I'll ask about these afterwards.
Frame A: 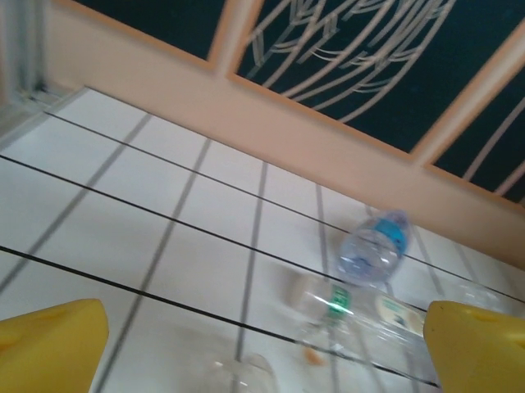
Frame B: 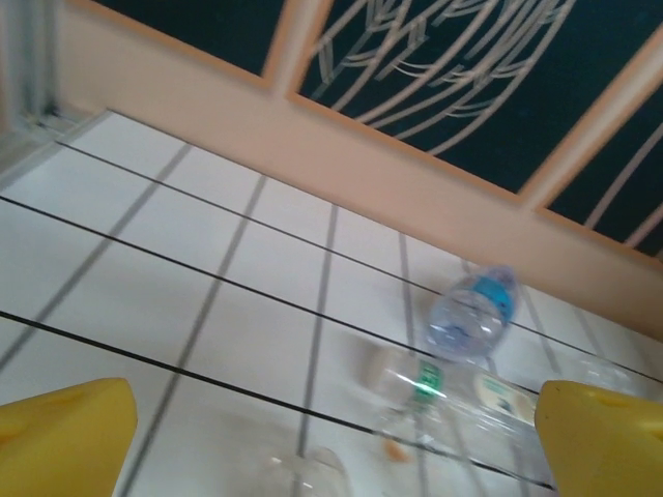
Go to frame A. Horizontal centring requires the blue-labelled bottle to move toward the left.
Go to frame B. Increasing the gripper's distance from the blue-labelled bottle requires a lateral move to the left.
